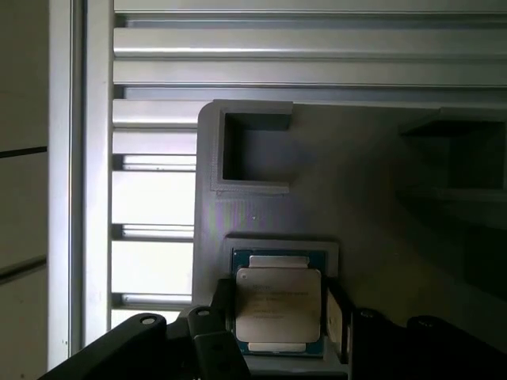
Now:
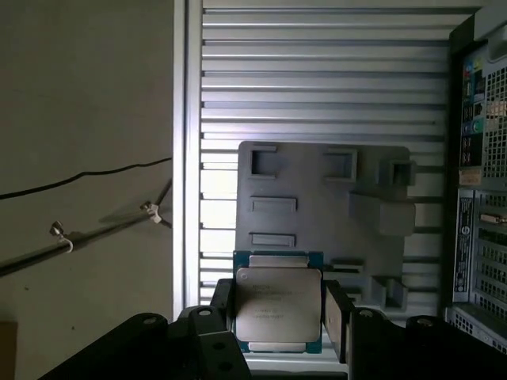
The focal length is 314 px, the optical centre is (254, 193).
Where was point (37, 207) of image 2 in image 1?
out of view
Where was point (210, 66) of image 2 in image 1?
out of view
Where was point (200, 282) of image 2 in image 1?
out of view
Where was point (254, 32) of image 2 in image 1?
out of view
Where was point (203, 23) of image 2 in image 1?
out of view
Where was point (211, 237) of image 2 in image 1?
hidden
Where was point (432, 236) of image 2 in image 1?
out of view
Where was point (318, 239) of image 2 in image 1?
hidden
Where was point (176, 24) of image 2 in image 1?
out of view
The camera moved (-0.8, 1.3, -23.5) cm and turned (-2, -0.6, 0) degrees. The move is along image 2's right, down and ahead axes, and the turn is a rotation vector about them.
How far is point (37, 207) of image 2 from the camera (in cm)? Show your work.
In image 1: out of view, so can't triangulate
Depth ≈ 126.9 cm
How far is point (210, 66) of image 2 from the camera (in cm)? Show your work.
In image 1: out of view, so can't triangulate
Depth ≈ 40.2 cm
